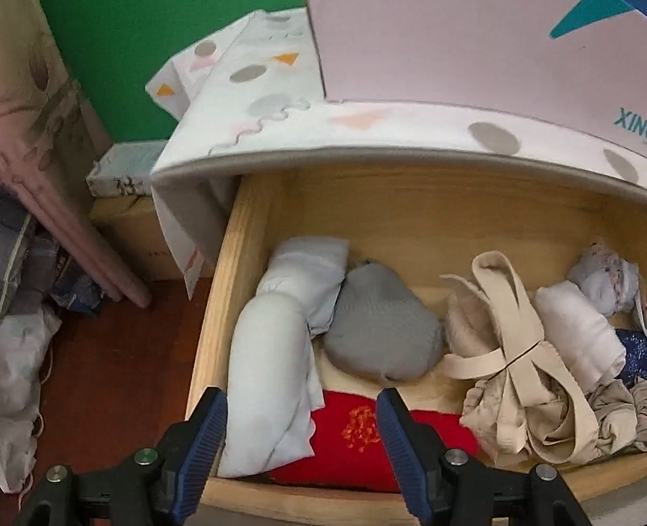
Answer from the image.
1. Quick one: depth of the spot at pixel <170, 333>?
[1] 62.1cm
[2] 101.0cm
1
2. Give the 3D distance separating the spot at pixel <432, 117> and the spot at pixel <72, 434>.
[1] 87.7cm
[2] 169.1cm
1
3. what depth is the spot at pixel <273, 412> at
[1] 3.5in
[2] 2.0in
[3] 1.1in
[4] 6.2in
4
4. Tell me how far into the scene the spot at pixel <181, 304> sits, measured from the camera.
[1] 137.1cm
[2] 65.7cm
2
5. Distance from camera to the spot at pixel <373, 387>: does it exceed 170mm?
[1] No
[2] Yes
2
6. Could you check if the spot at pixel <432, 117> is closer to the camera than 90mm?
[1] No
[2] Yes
1
